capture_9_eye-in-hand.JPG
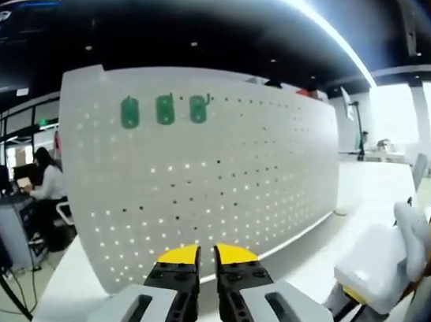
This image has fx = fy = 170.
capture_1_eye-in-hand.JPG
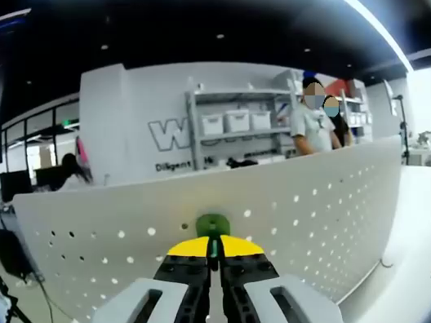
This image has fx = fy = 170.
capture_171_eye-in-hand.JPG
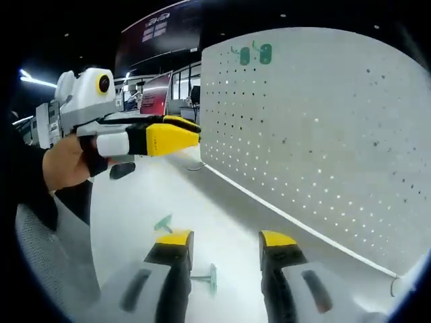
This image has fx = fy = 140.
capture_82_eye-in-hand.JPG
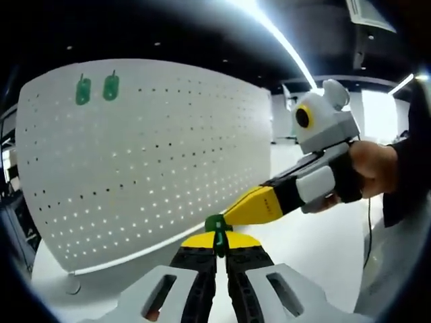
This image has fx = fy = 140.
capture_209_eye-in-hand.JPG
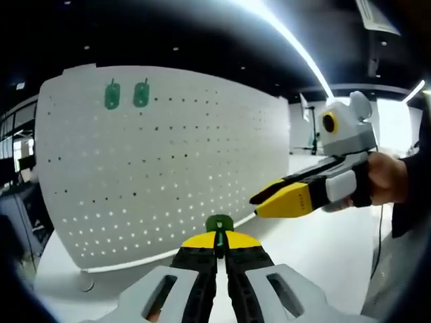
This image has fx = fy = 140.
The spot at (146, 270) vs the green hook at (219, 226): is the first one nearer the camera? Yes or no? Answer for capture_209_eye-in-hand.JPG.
no
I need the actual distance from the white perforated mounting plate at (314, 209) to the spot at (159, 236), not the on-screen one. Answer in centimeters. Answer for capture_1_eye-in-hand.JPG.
approximately 15.1cm
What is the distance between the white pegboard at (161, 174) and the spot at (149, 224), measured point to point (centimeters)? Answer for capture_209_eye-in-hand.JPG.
approximately 9.6cm
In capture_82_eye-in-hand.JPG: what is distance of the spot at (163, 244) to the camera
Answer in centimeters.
approximately 25.5cm
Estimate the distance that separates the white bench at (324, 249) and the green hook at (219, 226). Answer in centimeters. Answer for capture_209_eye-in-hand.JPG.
approximately 28.2cm
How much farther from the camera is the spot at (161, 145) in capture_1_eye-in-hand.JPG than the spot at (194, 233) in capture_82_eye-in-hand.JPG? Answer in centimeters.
220.7cm
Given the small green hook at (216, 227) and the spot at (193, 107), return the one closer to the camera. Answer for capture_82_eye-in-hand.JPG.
the small green hook at (216, 227)
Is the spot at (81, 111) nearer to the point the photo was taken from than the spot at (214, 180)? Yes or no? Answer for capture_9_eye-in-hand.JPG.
yes
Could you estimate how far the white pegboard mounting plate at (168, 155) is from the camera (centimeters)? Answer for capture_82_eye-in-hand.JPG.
approximately 25.0cm
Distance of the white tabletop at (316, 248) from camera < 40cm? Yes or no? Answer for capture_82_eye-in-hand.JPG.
yes
